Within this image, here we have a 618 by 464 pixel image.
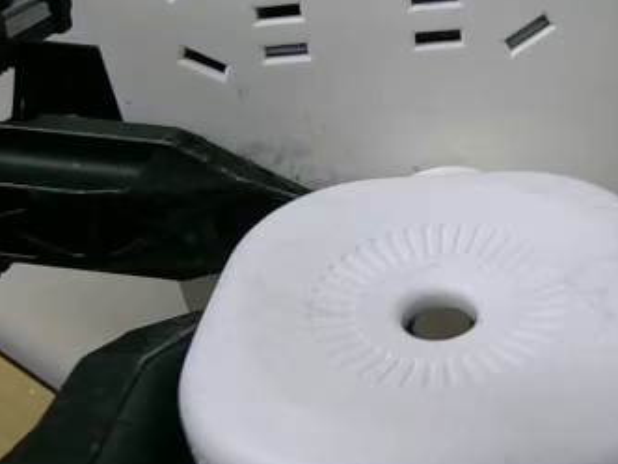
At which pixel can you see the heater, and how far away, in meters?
[442,403], 0.071 meters

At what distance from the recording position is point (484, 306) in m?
0.08

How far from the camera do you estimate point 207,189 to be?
118 mm

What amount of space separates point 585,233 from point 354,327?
31mm

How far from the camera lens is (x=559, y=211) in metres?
0.09

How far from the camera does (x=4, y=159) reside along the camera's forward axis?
0.411 feet

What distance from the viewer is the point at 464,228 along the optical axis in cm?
9.2

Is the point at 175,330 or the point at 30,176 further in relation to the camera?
the point at 30,176

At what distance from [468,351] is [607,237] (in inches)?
0.95

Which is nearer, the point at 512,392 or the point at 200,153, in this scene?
the point at 512,392

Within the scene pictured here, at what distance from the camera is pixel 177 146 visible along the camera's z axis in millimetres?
121

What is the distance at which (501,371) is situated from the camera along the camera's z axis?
7.4cm

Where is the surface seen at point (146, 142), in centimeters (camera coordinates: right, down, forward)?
(-2.5, -1.4, 12.1)

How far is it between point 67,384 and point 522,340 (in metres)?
0.05

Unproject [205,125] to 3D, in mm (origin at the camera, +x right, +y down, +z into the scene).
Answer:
(-17, -18, 130)

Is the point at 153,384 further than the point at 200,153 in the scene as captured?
No

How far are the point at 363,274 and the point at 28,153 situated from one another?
0.07 m

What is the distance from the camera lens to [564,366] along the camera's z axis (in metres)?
0.07
